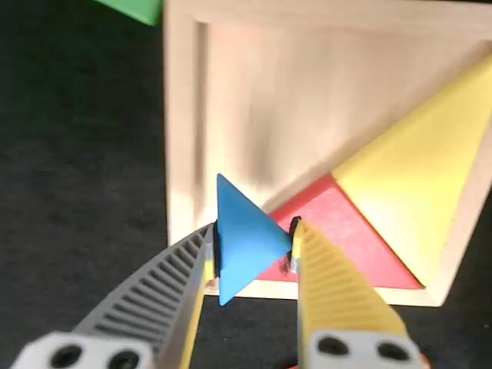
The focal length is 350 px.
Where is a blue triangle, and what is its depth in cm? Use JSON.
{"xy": [244, 241], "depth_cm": 11.4}
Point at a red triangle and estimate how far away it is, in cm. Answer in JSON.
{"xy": [342, 234], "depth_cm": 14.3}
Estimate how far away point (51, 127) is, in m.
0.131
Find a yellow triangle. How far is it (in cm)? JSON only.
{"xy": [415, 177], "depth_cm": 13.3}
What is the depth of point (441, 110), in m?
0.122
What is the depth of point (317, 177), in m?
0.135
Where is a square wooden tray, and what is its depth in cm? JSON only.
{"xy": [260, 115], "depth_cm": 12.6}
